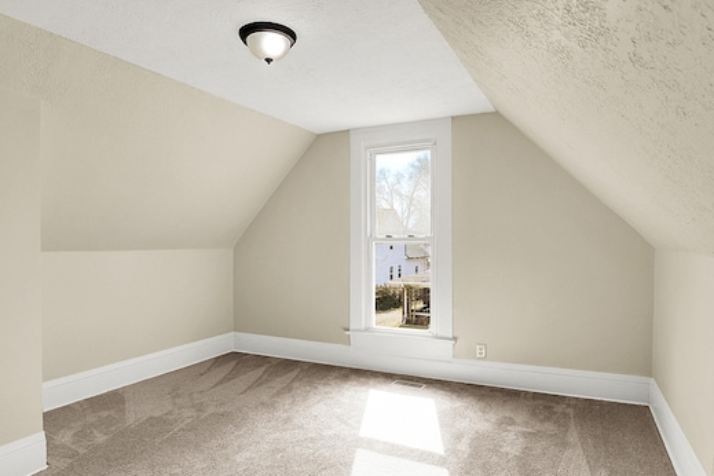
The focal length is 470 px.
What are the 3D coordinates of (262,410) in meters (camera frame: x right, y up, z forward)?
(-0.71, -1.29, 3.48)

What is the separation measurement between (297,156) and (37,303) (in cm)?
275

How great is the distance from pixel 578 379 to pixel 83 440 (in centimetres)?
357

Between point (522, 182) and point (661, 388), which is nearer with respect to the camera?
point (661, 388)

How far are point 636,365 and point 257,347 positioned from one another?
3607mm

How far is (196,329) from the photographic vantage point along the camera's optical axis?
4.85m

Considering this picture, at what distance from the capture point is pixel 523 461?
2623mm

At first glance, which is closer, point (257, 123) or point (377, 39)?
point (377, 39)

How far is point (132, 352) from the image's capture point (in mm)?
4210

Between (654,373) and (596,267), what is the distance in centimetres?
88

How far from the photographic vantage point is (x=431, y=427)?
3.12m

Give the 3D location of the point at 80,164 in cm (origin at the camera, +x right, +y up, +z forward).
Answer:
(-186, 49, 326)

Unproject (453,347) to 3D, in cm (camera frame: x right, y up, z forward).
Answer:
(86, -98, 413)

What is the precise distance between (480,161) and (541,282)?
1.15 meters

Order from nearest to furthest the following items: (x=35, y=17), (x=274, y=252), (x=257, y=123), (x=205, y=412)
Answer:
(x=35, y=17) → (x=205, y=412) → (x=257, y=123) → (x=274, y=252)

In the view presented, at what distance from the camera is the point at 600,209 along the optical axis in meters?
3.64

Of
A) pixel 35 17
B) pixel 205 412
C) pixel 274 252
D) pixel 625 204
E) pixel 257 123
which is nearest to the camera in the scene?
pixel 35 17

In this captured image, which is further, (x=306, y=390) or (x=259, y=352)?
(x=259, y=352)

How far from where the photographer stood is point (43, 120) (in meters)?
2.88

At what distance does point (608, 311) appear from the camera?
11.8 feet

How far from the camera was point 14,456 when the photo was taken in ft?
8.27

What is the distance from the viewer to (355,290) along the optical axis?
4.61 m

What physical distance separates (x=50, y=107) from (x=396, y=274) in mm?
3019
